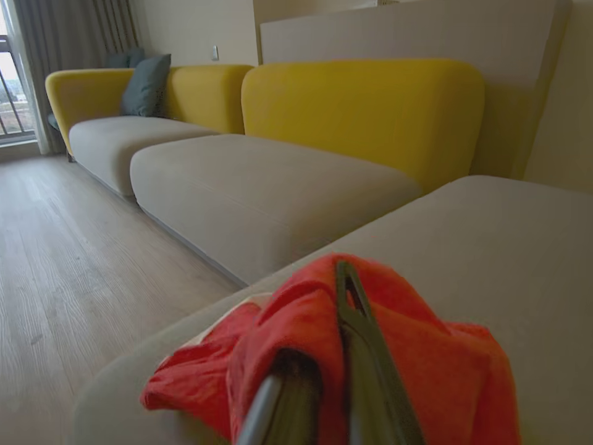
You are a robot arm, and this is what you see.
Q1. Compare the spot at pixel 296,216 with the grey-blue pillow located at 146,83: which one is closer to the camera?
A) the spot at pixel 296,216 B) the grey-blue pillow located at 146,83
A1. A)

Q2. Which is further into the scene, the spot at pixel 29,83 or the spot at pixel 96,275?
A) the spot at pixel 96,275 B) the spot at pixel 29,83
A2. B)

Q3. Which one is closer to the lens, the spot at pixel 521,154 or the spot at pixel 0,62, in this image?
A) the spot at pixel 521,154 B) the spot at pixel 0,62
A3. A)

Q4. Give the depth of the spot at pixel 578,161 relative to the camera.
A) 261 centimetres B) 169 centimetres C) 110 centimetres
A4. C)

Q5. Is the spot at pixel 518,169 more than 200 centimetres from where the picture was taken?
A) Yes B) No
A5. B)

